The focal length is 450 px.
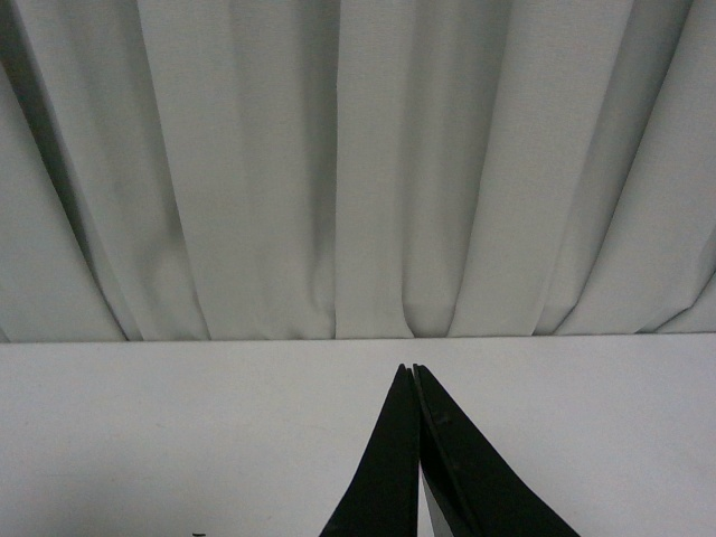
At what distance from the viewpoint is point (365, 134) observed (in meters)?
0.345

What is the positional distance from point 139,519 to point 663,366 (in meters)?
0.521

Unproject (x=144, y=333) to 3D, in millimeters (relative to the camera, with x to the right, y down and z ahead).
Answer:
(-239, 67, 495)

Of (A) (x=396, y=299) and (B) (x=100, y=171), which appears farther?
(A) (x=396, y=299)

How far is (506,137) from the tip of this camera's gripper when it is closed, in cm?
29.7

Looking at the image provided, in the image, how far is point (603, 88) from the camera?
324 millimetres

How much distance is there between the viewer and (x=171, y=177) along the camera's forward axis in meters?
0.368

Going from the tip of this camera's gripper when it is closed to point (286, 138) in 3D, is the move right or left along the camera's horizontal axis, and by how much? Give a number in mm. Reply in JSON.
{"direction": "left", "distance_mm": 65}

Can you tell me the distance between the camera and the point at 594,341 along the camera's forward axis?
502mm

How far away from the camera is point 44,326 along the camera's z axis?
0.493 m

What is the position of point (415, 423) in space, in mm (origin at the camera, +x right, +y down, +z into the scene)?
(10, 26, 78)

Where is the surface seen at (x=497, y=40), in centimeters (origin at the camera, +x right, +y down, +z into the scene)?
(10.3, -17.3, 32.9)

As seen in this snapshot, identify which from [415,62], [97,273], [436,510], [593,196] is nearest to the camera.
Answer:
[436,510]

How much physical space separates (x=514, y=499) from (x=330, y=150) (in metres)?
0.344

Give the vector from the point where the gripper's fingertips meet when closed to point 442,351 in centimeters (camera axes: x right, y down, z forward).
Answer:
(8.5, 6.3, 39.0)

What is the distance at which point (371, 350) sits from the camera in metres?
0.493

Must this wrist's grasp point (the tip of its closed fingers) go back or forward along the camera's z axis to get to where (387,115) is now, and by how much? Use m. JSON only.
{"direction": "forward", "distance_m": 0.237}

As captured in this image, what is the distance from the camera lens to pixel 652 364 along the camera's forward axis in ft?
1.561

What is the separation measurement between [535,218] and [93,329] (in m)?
0.477

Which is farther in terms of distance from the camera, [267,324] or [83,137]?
[267,324]

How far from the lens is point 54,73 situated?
0.325m

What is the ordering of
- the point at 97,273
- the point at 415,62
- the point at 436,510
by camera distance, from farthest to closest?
the point at 97,273, the point at 415,62, the point at 436,510

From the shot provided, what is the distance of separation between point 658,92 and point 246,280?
15.45 inches

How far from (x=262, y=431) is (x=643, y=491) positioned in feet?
1.064

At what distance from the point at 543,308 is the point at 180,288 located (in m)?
0.381

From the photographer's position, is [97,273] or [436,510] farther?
[97,273]

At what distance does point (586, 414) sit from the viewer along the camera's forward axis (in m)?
0.421
